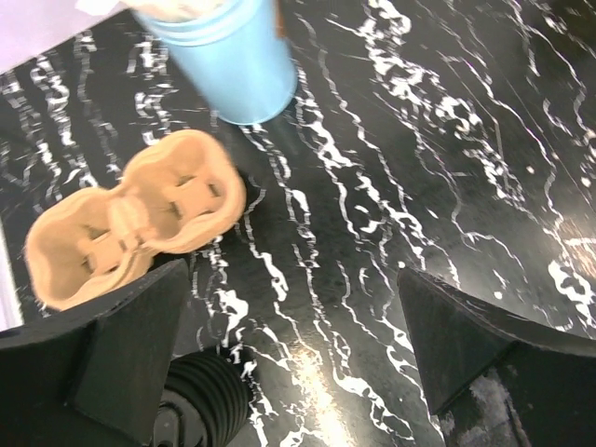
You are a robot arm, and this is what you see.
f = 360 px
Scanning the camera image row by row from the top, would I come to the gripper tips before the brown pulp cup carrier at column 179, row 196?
No.
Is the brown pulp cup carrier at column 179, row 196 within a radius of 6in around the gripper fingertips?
no
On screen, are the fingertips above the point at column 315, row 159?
No.
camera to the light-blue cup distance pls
Estimated at 11.5in.
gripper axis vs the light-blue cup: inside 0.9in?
no
